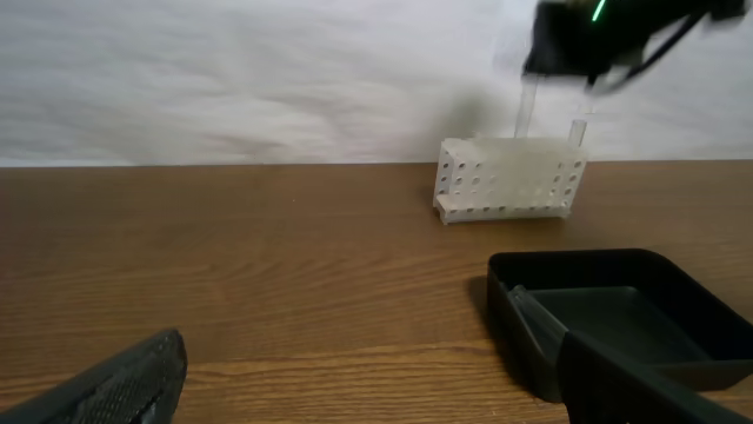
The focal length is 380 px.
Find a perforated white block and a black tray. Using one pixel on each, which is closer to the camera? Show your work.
Perforated white block: at (506, 177), depth ~ 47.3 cm
Black tray: at (620, 295), depth ~ 38.0 cm
Compare the depths: 38.0 < 47.3
Closer to the camera: black tray
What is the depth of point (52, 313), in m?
0.327
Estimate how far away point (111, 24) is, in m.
0.495
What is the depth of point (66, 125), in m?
0.553
